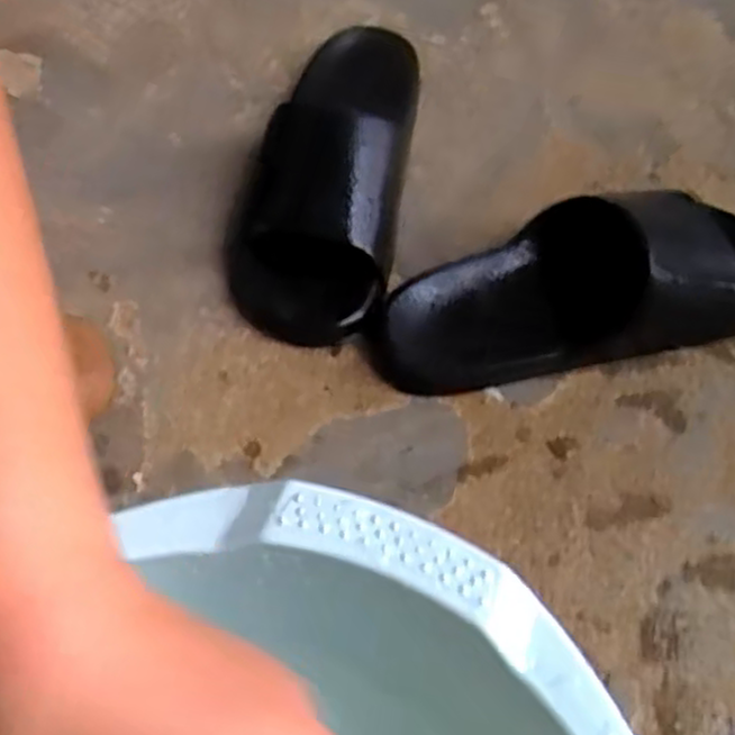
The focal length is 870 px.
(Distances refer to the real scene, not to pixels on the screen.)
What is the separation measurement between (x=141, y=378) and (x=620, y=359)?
30.0cm

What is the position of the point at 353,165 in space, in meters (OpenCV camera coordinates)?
(-0.008, -0.123, 0.533)

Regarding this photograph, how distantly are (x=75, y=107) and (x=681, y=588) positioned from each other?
52.4 centimetres

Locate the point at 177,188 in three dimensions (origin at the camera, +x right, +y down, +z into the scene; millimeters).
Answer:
(-128, -121, 593)

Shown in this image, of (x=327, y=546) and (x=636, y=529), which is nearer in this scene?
(x=327, y=546)

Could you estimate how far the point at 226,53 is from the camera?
0.677 m

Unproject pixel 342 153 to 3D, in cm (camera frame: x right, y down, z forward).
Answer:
(-1.5, -13.1, 53.5)

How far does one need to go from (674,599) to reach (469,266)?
0.763ft

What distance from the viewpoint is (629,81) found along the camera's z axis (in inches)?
26.49

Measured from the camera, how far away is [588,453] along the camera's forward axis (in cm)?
51.7

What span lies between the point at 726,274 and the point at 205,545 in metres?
0.368

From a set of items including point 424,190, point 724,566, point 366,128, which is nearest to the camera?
point 724,566

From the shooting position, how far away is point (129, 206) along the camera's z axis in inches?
23.29

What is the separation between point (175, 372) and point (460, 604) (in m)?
0.283

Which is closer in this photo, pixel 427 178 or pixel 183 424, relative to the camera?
pixel 183 424

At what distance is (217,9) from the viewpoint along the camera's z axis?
2.296 feet

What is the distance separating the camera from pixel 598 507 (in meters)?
0.501

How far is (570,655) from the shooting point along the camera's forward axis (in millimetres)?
321

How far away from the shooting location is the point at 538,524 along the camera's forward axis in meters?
0.500

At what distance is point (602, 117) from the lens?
0.652 meters

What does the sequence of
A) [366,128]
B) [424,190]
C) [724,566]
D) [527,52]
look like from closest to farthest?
[724,566] → [366,128] → [424,190] → [527,52]

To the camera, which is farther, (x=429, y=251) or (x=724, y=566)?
(x=429, y=251)

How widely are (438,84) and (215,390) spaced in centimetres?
31.0
